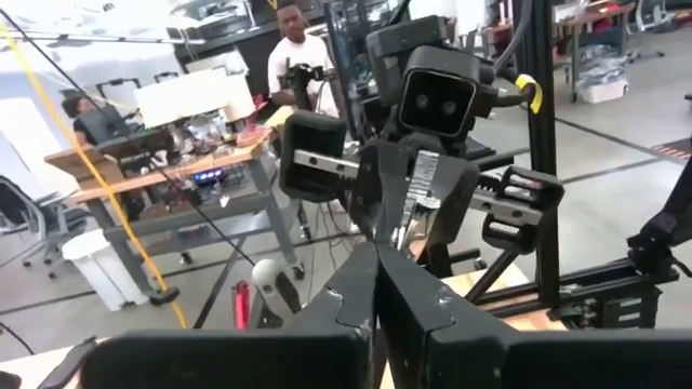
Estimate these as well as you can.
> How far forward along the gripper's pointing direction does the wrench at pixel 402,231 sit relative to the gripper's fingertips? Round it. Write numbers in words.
Seven centimetres
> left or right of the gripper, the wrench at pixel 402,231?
Right
